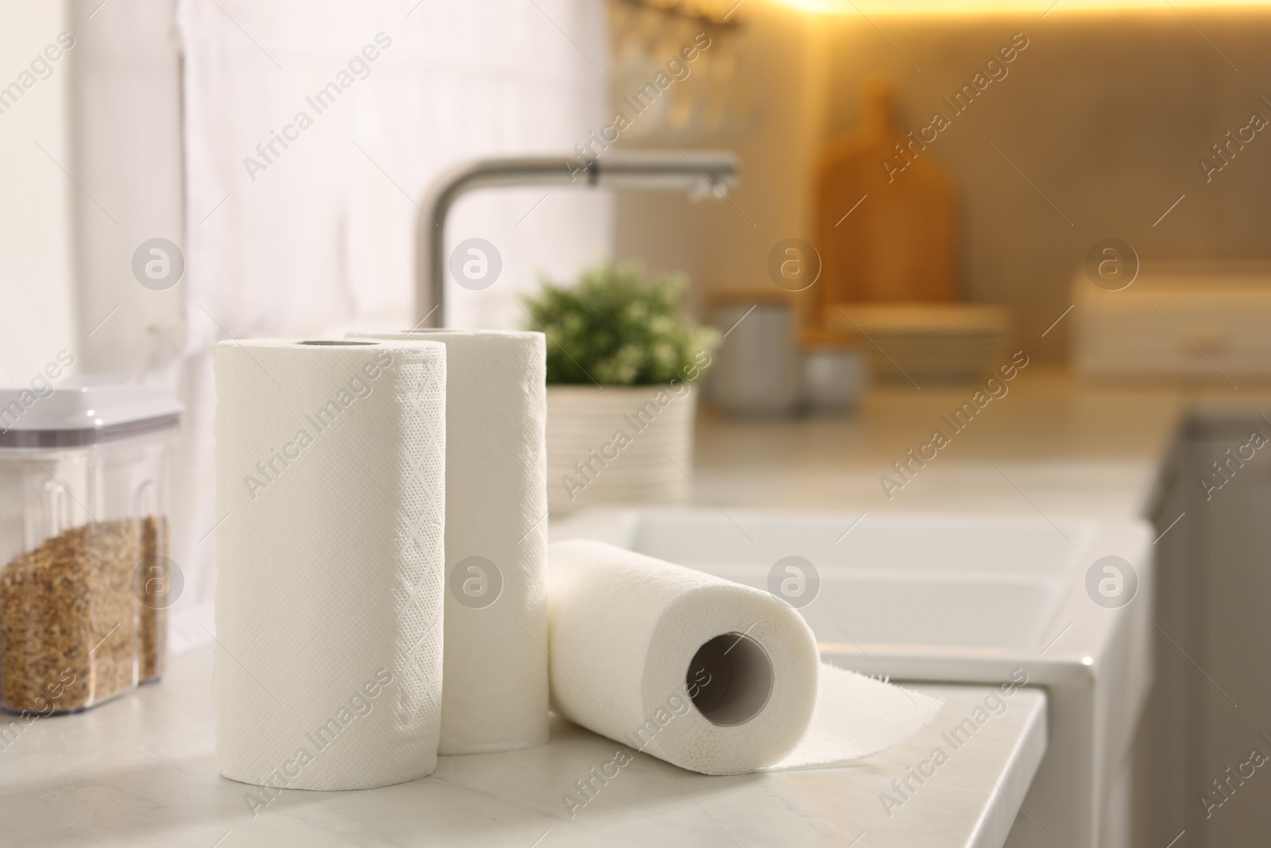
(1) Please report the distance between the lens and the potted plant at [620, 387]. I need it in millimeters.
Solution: 1760
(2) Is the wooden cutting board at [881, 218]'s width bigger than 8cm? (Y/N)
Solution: Y
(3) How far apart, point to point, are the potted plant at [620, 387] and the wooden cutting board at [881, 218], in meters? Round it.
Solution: 1.37
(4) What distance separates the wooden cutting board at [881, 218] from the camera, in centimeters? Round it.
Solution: 305
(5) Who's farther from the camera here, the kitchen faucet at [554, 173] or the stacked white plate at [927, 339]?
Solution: stacked white plate
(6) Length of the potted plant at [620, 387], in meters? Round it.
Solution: 0.19
